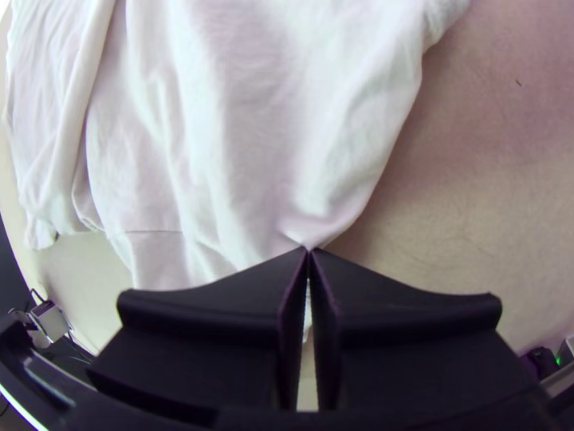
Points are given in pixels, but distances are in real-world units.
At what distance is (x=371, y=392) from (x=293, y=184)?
9.4cm

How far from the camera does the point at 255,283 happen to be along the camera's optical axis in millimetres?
66

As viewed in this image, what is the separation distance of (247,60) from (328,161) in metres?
0.057

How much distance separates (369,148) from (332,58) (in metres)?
0.040

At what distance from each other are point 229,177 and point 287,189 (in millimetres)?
26

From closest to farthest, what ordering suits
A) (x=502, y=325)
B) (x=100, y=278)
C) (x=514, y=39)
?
(x=514, y=39)
(x=502, y=325)
(x=100, y=278)

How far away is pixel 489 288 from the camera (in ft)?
0.386

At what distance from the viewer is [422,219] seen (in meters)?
0.117

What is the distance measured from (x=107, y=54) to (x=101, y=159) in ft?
0.220

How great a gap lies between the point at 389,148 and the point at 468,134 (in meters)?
0.040

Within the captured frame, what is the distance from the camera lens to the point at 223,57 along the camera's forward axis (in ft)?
0.338

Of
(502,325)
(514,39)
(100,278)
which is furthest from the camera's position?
(100,278)

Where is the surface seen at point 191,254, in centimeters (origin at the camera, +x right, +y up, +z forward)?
(-5.2, -2.2, 14.4)

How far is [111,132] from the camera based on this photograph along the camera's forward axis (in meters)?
0.135

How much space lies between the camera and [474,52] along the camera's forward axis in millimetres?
81

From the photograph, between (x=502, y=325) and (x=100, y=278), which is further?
(x=100, y=278)

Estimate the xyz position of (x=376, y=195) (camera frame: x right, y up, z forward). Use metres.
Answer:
(0.041, 0.008, 0.120)

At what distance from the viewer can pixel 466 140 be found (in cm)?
9.8

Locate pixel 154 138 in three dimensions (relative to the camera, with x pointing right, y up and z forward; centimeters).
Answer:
(-7.3, 4.0, 13.3)

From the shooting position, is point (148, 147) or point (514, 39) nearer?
point (514, 39)

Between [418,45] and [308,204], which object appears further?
[308,204]

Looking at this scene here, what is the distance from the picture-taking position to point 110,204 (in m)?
0.146

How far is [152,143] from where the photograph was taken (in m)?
0.134
